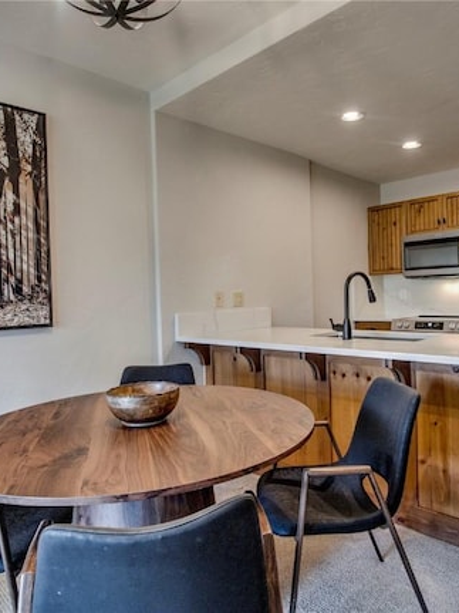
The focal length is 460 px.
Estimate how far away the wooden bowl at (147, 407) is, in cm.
150.8
